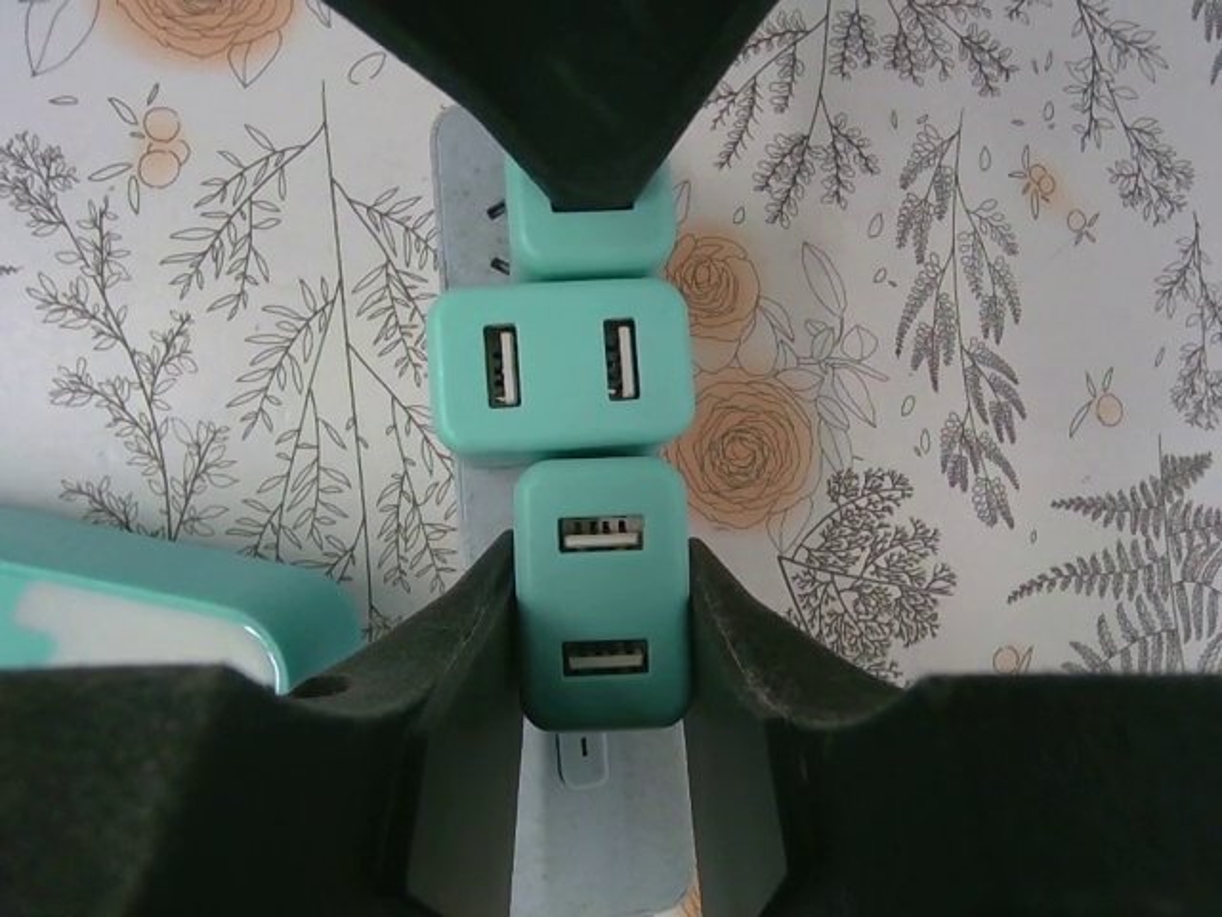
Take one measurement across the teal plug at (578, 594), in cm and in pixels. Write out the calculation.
Actual size ≈ 2.5 cm
Opposite edges: (516, 597), (687, 591)
Size in pixels = √((687 − 516)² + (597 − 591)²) = 171 px
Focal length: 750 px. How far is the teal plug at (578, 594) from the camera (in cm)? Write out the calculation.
Depth = focal length × actual size ÷ size in pixels = 750 × 2.5 ÷ 171 = 11.0 cm
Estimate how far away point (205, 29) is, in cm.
17.8
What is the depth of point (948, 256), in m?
0.199
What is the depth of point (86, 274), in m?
0.173
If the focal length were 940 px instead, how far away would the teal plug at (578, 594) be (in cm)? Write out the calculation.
Depth = focal length × actual size ÷ size in pixels = 940 × 2.5 ÷ 171 = 13.7 cm
